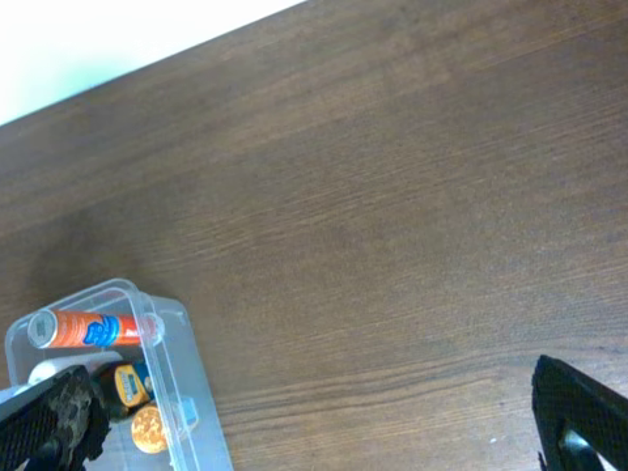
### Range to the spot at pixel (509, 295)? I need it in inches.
14.6

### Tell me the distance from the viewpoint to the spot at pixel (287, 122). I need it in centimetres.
44.0

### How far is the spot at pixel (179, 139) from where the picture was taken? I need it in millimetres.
463

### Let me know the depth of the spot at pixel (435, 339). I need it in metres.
0.375

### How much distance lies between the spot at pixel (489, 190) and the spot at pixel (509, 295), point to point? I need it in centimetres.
9.4

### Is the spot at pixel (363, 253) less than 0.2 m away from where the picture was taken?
No

